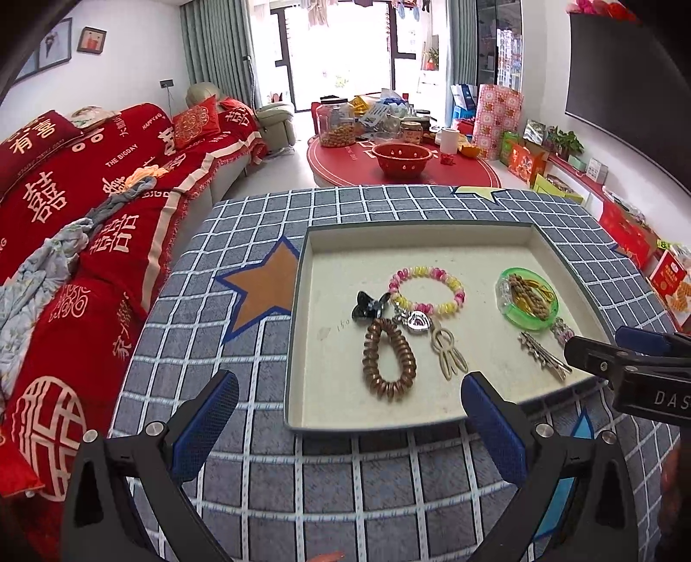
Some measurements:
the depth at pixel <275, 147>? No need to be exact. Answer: 2.10 m
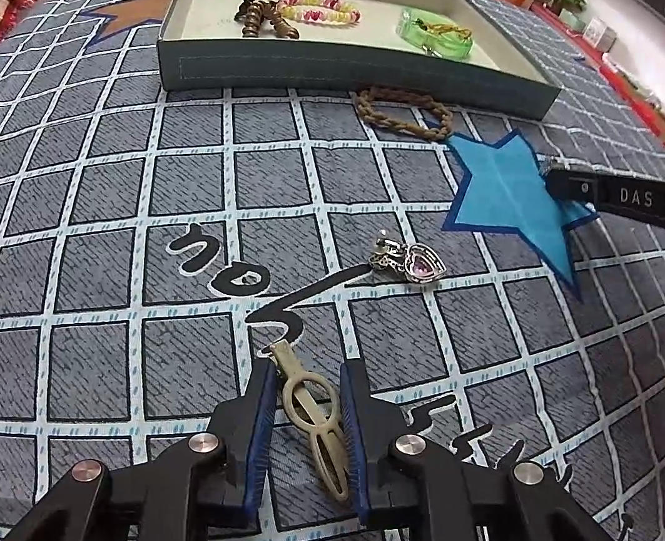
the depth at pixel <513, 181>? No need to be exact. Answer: 0.22 m
